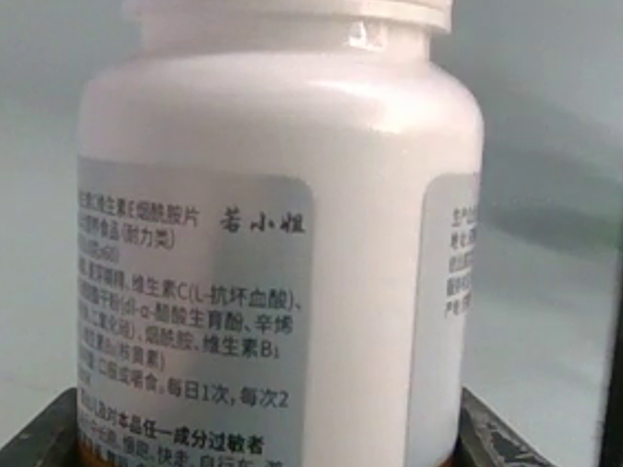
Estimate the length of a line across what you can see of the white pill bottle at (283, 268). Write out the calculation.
True span ≈ 4.5 cm
Endpoints: (81, 278), (470, 259)
Span in pixels = √((470 − 81)² + (278 − 259)²) = 389 px
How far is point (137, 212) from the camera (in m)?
0.101
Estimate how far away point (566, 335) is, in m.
0.470
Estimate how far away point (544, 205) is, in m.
0.509
